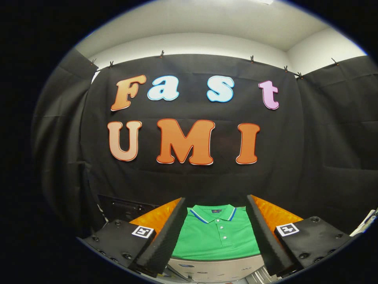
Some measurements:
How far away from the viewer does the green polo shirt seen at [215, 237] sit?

Its depth is about 10.6 inches.

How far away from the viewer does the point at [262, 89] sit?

Its depth is about 31.0 inches.

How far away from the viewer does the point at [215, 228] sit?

Its depth is about 12.2 inches.

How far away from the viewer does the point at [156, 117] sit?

Its depth is about 32.7 inches.

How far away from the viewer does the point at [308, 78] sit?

Its depth is about 24.6 inches.

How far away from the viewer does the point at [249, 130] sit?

Its depth is about 31.2 inches.

